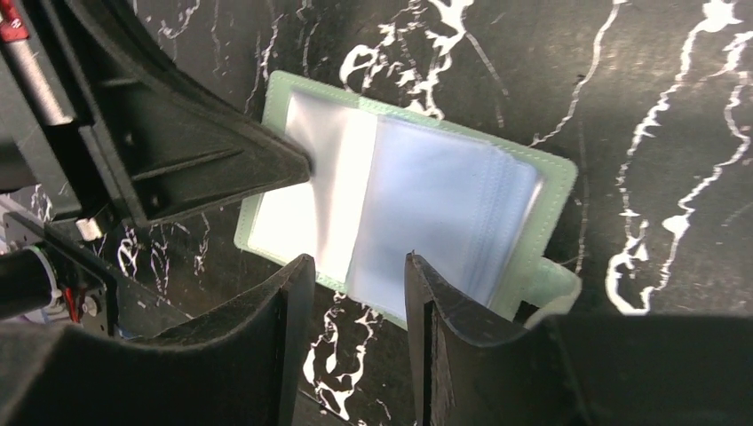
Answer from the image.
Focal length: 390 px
1. Check whether the small grey-green folding card holder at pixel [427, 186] sits less than 6.9 cm away from the jaw tips. (yes/no)
yes
2. The green cover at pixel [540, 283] is on the left or the right of the end effector?
right
